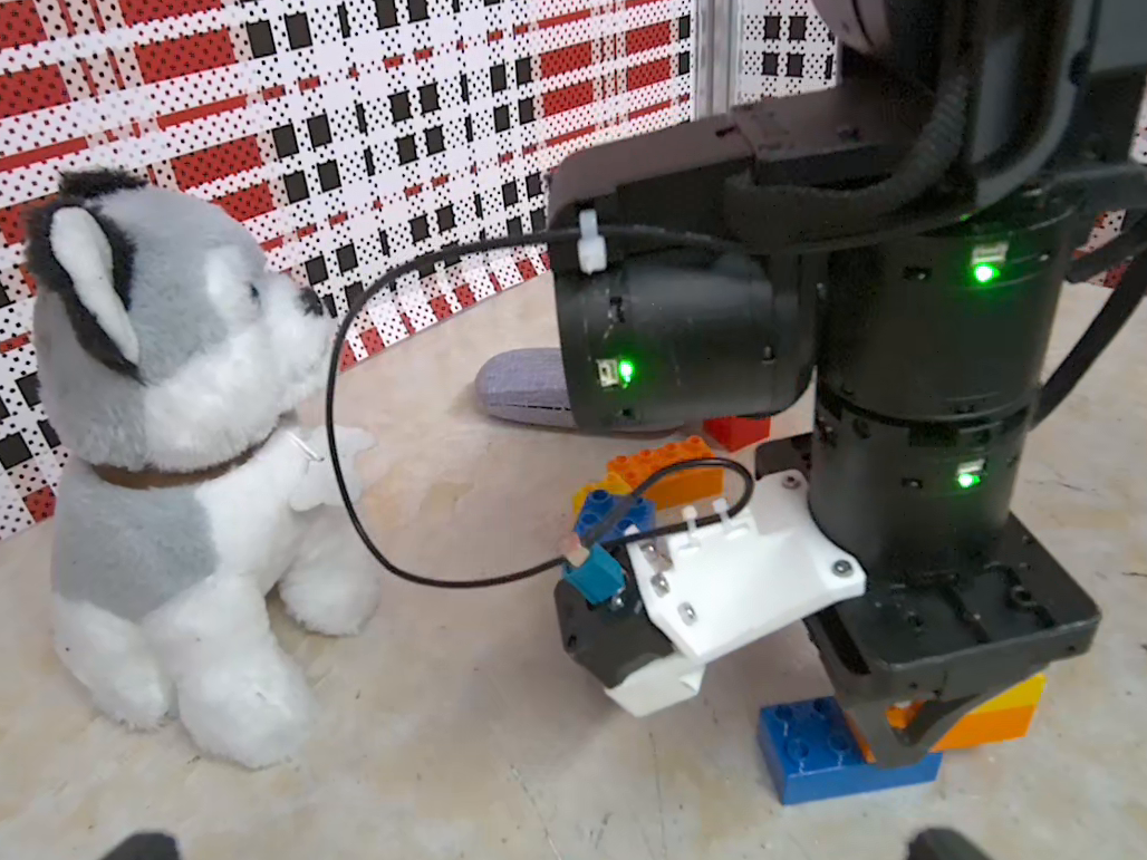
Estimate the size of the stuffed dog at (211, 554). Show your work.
True span ≈ 22.3 cm
Endpoints: (188, 197), (225, 756)
Span in the image = √((225 − 188)² + (756 − 197)²) = 560 px
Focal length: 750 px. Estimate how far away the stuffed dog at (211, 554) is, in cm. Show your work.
Distance from the camera = focal length × true span / span in the image = 750 × 22.3 / 560 = 29.9 cm
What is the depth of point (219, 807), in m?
0.329
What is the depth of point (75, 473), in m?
0.324
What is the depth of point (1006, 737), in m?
0.302
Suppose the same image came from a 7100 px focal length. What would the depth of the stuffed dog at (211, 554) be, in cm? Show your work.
Distance from the camera = focal length × true span / span in the image = 7100 × 22.3 / 560 = 282.7 cm
